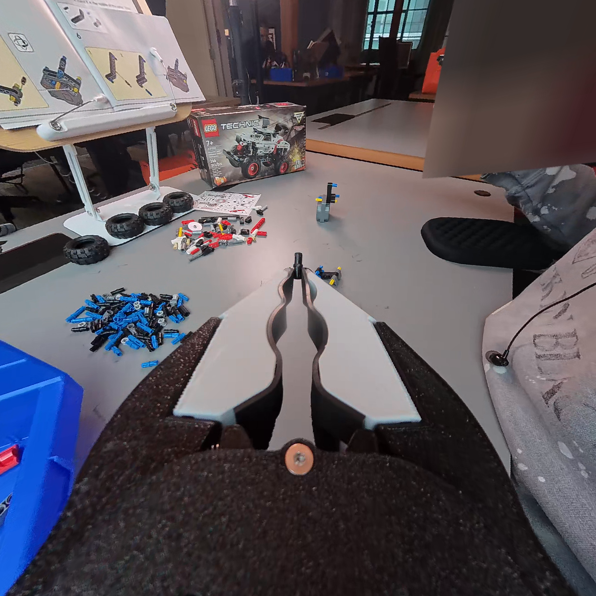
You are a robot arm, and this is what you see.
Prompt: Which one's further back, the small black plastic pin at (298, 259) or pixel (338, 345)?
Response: the small black plastic pin at (298, 259)

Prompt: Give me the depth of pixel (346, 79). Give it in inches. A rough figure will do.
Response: 126 in

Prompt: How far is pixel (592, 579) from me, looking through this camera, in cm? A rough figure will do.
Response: 16 cm

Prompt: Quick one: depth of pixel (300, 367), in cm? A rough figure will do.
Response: 26 cm

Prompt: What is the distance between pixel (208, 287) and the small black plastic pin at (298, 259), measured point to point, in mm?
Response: 227 mm

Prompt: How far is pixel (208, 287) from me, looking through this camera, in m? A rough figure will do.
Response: 0.35 m

